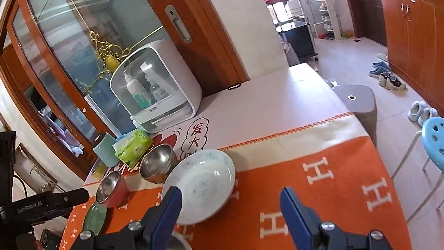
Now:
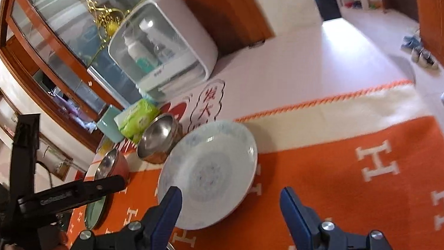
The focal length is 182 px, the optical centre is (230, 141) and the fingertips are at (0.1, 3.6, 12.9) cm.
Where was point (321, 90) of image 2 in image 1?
[281, 125]
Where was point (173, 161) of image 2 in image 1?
[172, 179]
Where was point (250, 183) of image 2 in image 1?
[230, 191]
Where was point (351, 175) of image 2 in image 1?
[300, 181]
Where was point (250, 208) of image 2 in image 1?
[231, 208]
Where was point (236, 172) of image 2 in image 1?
[220, 185]
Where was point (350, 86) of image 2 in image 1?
[302, 121]
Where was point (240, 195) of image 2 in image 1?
[223, 200]
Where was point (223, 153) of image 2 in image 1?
[210, 172]
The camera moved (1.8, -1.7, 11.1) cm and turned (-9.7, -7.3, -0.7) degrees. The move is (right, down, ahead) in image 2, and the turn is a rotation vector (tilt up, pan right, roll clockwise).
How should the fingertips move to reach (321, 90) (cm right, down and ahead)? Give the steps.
Same point in image 1: (281, 125)
Lens distortion: too large to triangulate
Estimated depth: about 26.0 cm
Right of the camera: about 14.6 cm
Down from the camera: about -8.2 cm
Offset = (right, down, depth) - fingertips = (14.6, -8.2, 26.0) - (0.1, 3.6, 12.9) = (14.5, -11.8, 13.1) cm
Between the fingers? no
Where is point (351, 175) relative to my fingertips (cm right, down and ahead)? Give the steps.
Same point in image 1: (300, 181)
Lens distortion: too large to triangulate
Estimated depth: about 16.7 cm
Right of the camera: about 13.4 cm
Down from the camera: about 3.8 cm
Offset = (right, down, depth) - fingertips = (13.4, 3.8, 16.7) - (0.1, 3.6, 12.9) = (13.3, 0.2, 3.8) cm
Between the fingers? no
